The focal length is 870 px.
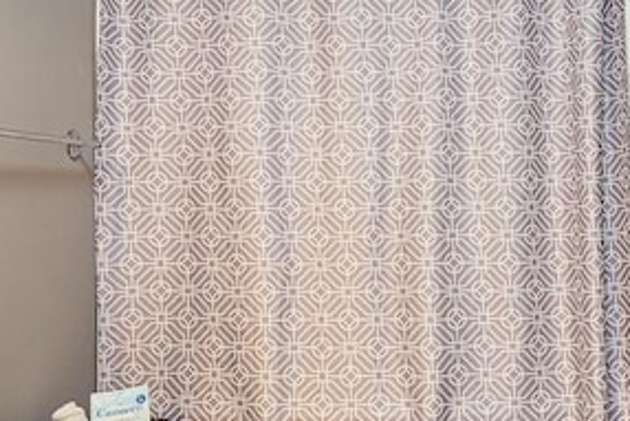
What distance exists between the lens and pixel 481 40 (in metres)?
2.51

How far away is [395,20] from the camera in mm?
2538

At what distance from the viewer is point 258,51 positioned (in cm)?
258

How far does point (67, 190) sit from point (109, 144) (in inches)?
9.4

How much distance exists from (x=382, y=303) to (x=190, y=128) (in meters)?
0.76

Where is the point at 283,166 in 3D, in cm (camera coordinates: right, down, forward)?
(-9, -13, 260)

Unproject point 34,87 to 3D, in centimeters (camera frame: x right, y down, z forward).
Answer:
(-69, -31, 226)

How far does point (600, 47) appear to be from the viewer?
245cm

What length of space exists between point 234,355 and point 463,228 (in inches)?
30.5

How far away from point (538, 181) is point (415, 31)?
572 mm

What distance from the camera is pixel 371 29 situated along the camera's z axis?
100 inches

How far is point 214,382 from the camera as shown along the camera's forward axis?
2625 millimetres

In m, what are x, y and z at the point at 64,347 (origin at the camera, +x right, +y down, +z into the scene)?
(-0.66, 0.37, 2.43)

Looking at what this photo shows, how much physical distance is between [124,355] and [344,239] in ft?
2.39

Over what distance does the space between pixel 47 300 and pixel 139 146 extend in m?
0.54

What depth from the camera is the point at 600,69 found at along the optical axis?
8.04 ft

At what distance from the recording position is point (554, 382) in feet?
8.17

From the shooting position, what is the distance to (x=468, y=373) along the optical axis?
8.30 feet
